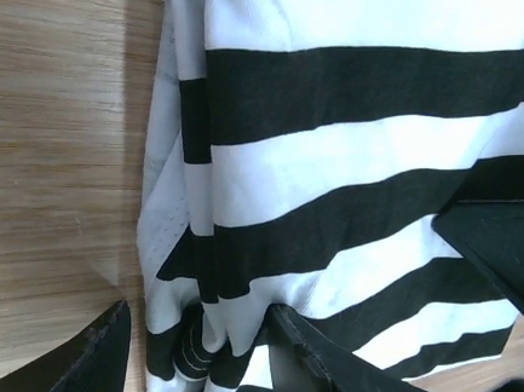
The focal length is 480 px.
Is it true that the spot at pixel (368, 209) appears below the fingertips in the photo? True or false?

False.

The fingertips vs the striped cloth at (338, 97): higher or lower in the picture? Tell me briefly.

In the picture, the fingertips appear lower than the striped cloth at (338, 97).

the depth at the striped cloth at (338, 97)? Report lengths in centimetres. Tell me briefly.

The striped cloth at (338, 97) sits 13.1 centimeters from the camera.

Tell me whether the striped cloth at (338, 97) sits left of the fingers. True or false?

False.

